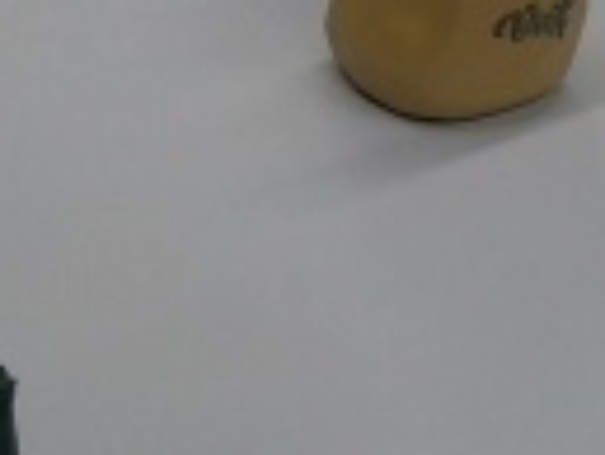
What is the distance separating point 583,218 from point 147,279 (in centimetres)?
12.3

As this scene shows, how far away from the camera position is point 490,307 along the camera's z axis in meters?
0.251

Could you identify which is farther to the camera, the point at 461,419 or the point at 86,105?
the point at 86,105

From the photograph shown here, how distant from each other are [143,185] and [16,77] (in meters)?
0.076

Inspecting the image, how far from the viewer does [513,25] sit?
1.017 ft

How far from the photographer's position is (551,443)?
0.212 m

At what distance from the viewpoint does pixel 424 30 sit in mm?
310

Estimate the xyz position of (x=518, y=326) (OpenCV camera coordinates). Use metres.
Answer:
(0.053, 0.024, 0.246)

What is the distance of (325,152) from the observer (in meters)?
0.310

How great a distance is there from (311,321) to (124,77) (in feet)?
0.442

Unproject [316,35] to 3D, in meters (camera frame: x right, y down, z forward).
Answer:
(0.006, -0.069, 0.379)

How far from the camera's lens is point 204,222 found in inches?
10.87

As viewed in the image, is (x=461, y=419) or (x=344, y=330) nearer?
(x=461, y=419)

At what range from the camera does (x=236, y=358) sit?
0.760 ft

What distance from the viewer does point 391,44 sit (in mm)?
318

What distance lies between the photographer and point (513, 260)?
268 millimetres

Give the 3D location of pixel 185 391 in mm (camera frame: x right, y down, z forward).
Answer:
(-25, 36, 222)

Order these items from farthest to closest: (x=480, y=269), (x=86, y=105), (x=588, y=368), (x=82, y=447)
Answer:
1. (x=86, y=105)
2. (x=480, y=269)
3. (x=588, y=368)
4. (x=82, y=447)

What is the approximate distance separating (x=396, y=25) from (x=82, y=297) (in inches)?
5.13

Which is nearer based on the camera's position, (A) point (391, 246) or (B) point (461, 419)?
(B) point (461, 419)

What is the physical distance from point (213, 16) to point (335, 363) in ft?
0.632

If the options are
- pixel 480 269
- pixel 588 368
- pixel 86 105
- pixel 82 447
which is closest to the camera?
pixel 82 447

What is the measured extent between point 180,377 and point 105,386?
0.016m
